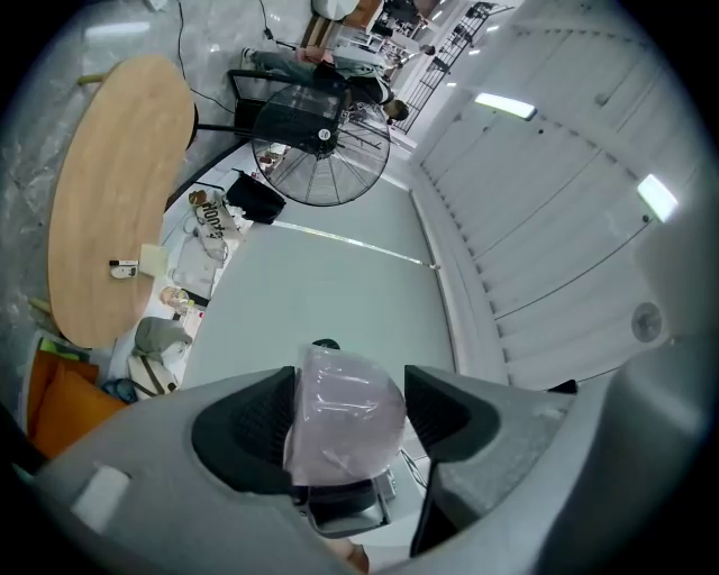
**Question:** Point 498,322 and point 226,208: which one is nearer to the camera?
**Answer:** point 226,208

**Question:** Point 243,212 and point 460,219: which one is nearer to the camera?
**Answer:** point 243,212

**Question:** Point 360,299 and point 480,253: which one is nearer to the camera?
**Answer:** point 360,299

